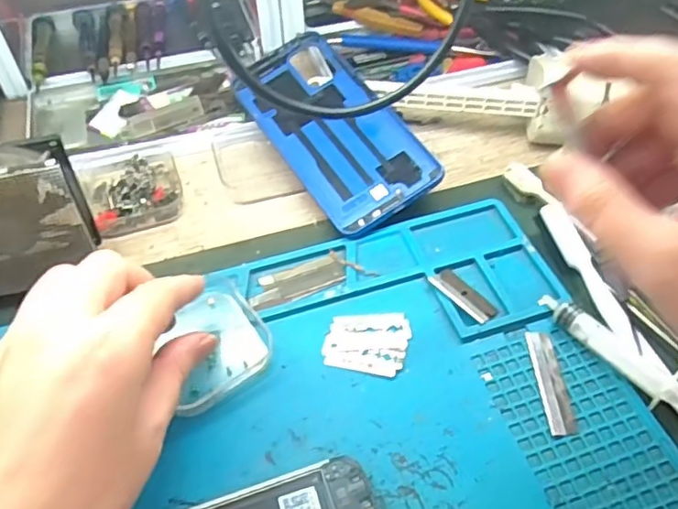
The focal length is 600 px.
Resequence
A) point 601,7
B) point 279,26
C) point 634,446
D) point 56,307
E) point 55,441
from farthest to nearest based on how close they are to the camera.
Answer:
point 601,7, point 279,26, point 634,446, point 56,307, point 55,441

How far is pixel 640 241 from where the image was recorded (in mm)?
207

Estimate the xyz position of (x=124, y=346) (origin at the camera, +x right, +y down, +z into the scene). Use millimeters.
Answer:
(-78, 34, 218)

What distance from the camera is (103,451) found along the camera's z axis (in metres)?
0.21

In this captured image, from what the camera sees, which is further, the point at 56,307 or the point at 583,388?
the point at 583,388

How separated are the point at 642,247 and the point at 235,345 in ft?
0.66

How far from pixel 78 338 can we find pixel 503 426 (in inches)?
7.78

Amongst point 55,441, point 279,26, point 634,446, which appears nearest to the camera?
point 55,441

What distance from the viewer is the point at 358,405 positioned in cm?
29.9

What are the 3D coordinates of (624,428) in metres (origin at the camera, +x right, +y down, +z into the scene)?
(0.139, 0.085, 0.290)

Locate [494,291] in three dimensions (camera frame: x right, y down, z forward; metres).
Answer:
(0.089, 0.021, 0.340)

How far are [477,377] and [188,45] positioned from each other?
34.2cm

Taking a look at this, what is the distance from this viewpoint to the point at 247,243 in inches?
14.76

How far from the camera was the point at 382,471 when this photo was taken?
278 millimetres

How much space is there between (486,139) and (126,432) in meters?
0.32

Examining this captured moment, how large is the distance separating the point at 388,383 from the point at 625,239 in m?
0.14

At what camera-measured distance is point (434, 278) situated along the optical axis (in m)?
0.34

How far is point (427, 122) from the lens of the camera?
1.465 ft

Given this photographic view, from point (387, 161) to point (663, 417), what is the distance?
0.21m

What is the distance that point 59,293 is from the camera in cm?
23.6

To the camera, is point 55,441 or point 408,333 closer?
point 55,441

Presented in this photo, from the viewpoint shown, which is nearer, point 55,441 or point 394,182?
point 55,441

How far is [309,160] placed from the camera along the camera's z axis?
1.288ft
